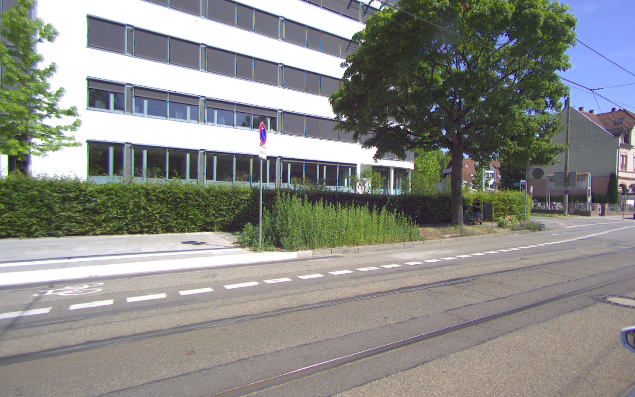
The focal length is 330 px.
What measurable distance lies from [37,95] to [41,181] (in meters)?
2.93

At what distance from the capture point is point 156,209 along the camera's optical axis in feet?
37.9

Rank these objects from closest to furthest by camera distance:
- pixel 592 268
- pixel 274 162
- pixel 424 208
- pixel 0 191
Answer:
pixel 592 268 → pixel 0 191 → pixel 424 208 → pixel 274 162

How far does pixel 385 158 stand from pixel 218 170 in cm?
1379

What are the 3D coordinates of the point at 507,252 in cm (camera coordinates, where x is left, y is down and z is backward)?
(-512, 135, -891)

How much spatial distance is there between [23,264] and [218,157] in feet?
65.1

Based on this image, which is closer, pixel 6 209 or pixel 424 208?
pixel 6 209

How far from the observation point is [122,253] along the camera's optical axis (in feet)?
24.3

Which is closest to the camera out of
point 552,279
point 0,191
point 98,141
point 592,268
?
point 552,279

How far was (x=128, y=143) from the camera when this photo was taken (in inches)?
706

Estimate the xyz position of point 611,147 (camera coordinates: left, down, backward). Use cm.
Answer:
(-4099, -717, -4576)

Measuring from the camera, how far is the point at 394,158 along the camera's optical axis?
28252 millimetres

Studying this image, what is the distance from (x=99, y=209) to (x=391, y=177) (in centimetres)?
2241

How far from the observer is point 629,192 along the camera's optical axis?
44313mm

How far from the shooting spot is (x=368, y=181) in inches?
1092

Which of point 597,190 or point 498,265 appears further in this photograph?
point 597,190

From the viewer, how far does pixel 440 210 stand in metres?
20.8

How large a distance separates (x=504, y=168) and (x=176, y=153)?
176 ft

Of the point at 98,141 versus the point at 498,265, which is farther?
the point at 98,141

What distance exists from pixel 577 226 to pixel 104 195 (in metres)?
23.2

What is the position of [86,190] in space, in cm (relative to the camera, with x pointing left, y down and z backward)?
(750, -34, -1046)

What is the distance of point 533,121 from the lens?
1368 cm

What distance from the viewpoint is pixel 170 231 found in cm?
1147
